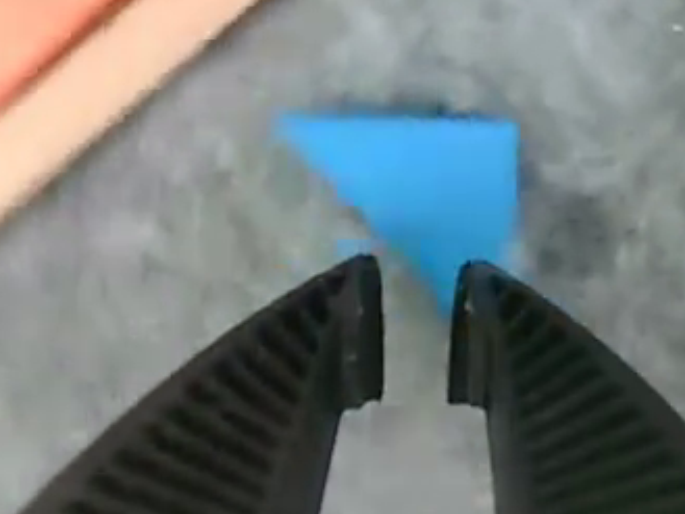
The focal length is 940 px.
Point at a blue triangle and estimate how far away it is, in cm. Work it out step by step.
Pixel: (429, 182)
Edges: (364, 216), (468, 119)
Apparent size = √((468 - 364)² + (216 - 119)²) = 142 px
True size ≈ 2.1 cm
Distance = focal length · true size / apparent size = 940 · 2.1 / 142 = 13.9 cm
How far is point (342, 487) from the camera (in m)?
0.15
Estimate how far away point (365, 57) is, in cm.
13.6
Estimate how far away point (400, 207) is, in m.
0.14
